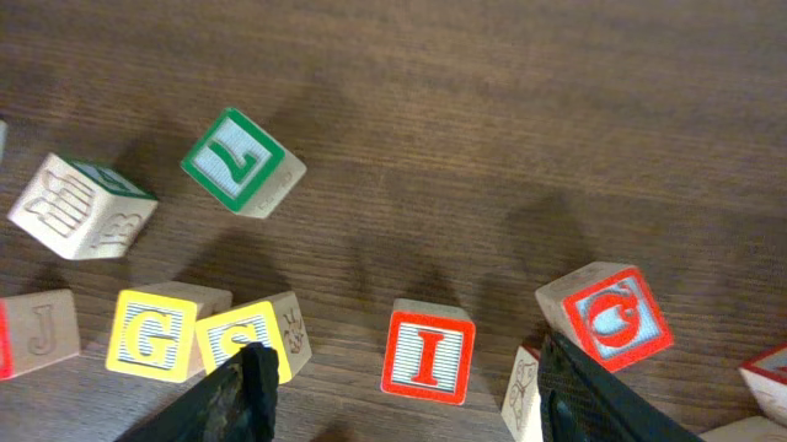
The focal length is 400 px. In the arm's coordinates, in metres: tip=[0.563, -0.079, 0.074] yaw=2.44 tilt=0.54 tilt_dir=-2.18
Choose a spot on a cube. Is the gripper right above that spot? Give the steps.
Cube: at (433, 327)
Going straight down, the gripper lands at: (398, 327)
Error right in the picture ≈ 0.012 m
Error up in the picture ≈ 0.000 m
Picture right, in the arm's axes = (cos(yaw), sin(yaw)) = (cos(2.44), sin(2.44)) = (-0.764, 0.645)
Picture up, in the arm's axes = (-sin(yaw), cos(yaw)) = (-0.645, -0.764)
Move = error right × picture right + error up × picture up = 0.012 × (-0.764, 0.645) + 0.000 × (-0.645, -0.764) = (-0.009, 0.008) m
Target = tip + move = (0.563, -0.079) + (-0.009, 0.008) = (0.554, -0.071) m
Distance to move = √((-0.009)² + 0.008²) = 0.012 m
Lined up (within 0.02 m)? 0.012 < 0.02, so yes
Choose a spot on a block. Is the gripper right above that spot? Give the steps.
Block: at (83, 209)
Going straight down, the gripper lands at: (398, 327)
Error right in the picture ≈ -0.121 m
Error up in the picture ≈ 0.041 m
Picture right, in the arm's axes = (cos(yaw), sin(yaw)) = (cos(2.44), sin(2.44)) = (-0.764, 0.645)
Picture up, in the arm's axes = (-sin(yaw), cos(yaw)) = (-0.645, -0.764)
Move = error right × picture right + error up × picture up = -0.121 × (-0.764, 0.645) + 0.041 × (-0.645, -0.764) = (0.066, -0.109) m
Target = tip + move = (0.563, -0.079) + (0.066, -0.109) = (0.629, -0.188) m
Distance to move = √(0.066² + (-0.109)²) = 0.127 m
Lined up (within 0.02 m)? 0.127 ≥ 0.02, so no
